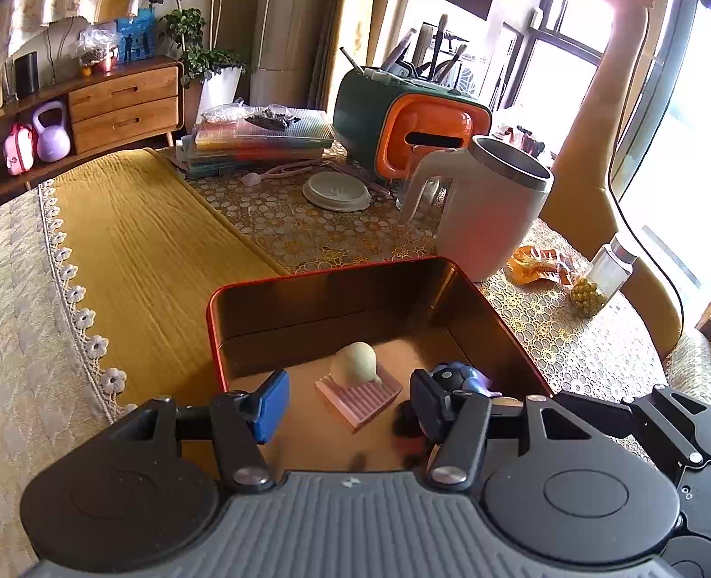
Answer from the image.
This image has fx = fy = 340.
Pixel (221,50) and pixel (519,110): which one is nearer to the camera? -> pixel (221,50)
what is distance of pixel (60,301) to the camera
(in millimeters) -> 213 millimetres
Judging from the image, how far is pixel (555,41) from pixel (468,433), in millimeters? -> 2982 millimetres
